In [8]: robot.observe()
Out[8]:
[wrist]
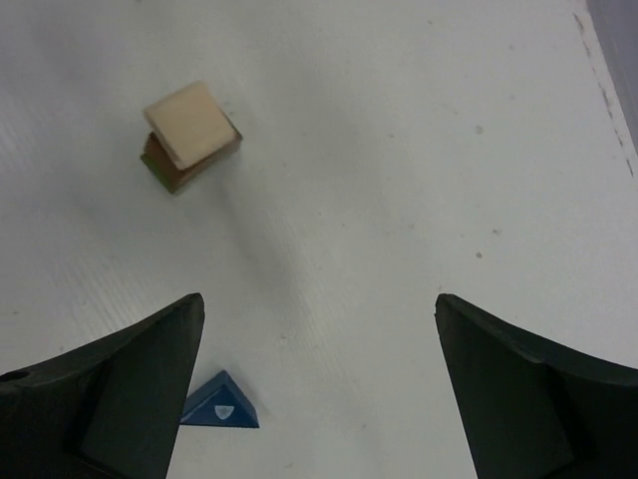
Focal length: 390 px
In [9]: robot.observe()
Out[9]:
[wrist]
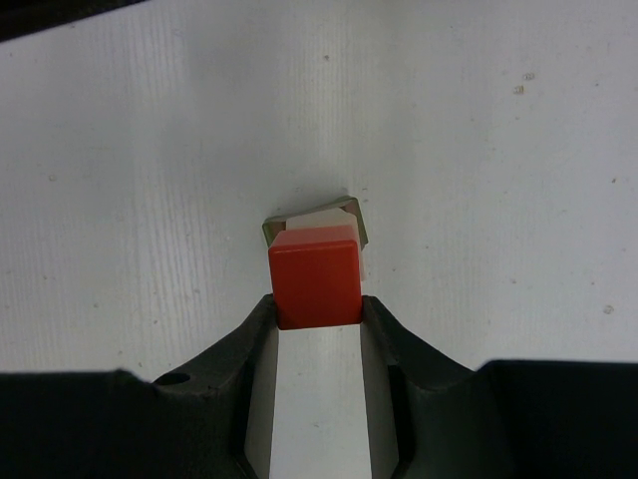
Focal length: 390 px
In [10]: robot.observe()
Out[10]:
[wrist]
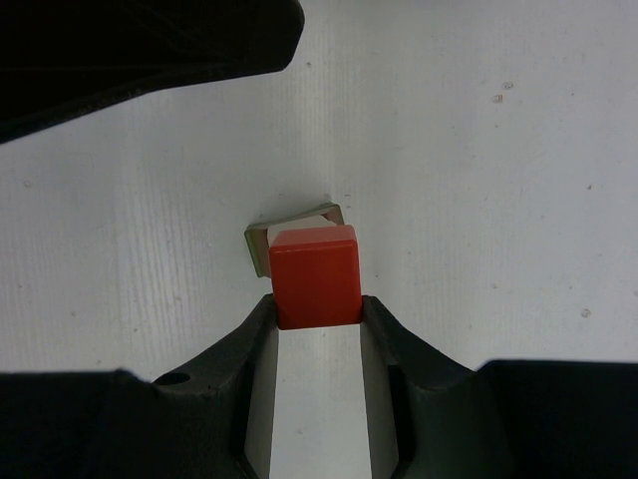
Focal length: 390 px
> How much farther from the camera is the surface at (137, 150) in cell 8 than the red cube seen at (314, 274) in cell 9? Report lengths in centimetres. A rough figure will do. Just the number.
13
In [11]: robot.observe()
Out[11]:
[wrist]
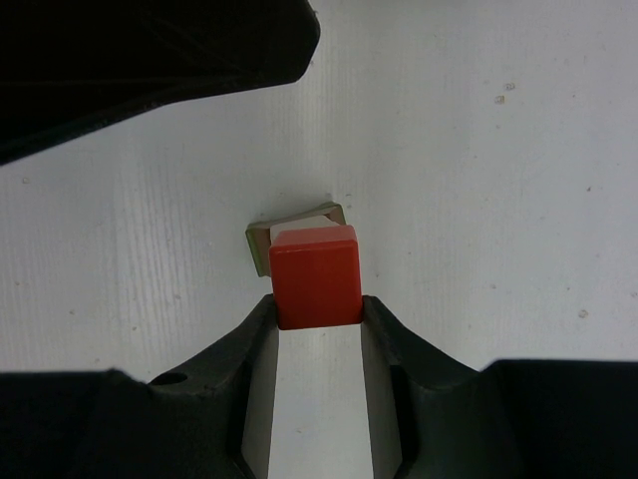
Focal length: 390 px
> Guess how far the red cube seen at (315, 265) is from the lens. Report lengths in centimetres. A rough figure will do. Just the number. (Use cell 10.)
13
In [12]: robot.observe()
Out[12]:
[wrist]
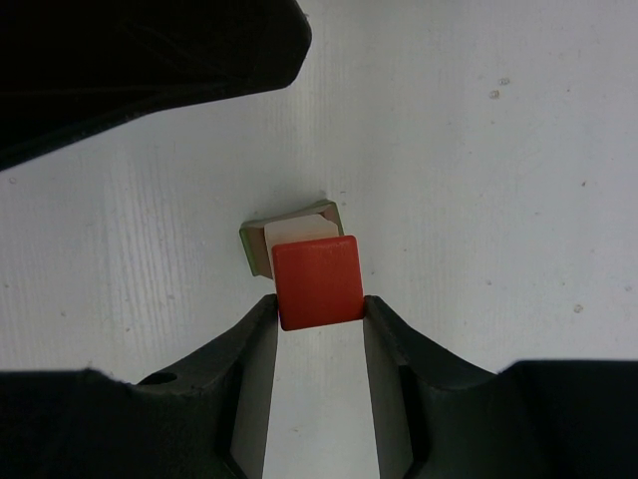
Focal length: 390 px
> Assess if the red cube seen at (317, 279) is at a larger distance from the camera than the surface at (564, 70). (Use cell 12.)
no
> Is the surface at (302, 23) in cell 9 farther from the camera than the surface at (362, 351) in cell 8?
no
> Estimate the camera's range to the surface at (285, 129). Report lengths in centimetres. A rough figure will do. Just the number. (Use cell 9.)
25
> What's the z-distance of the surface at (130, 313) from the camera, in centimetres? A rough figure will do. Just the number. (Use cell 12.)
25
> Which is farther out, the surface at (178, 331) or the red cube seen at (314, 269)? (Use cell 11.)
surface at (178, 331)
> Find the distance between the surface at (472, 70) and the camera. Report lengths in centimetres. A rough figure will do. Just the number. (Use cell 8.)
33
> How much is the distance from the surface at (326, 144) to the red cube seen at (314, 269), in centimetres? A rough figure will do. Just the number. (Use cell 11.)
14
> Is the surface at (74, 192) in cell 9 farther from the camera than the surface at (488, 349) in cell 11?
no
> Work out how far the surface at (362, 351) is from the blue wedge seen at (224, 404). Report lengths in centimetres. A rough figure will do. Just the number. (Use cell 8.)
11
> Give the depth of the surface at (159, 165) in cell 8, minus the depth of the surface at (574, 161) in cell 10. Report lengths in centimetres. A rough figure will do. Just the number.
-5
